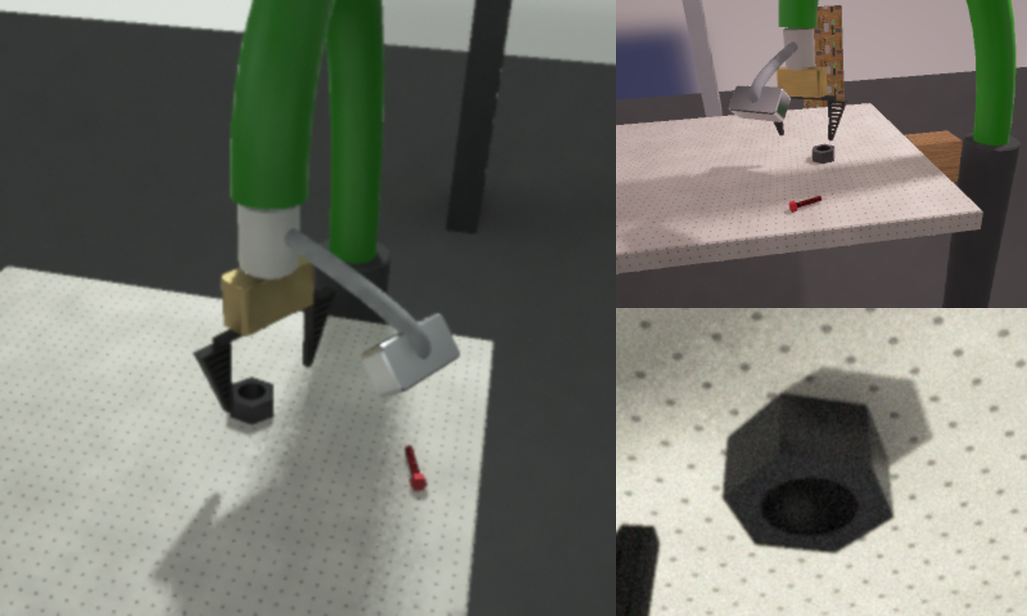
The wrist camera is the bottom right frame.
| the nut at 808,451 depth | 0.18 m. |
| real distance the nut at 808,451 to the spot at pixel 696,353 | 0.04 m. |
| the spot at pixel 687,417 z distance from camera | 0.20 m. |
| the spot at pixel 696,353 depth value | 0.18 m. |
| the spot at pixel 718,323 camera distance | 0.17 m. |
| the spot at pixel 694,484 distance from viewpoint | 0.22 m. |
| measured depth of the spot at pixel 673,417 | 0.20 m. |
| direct distance the spot at pixel 673,417–the spot at pixel 718,323 | 0.03 m. |
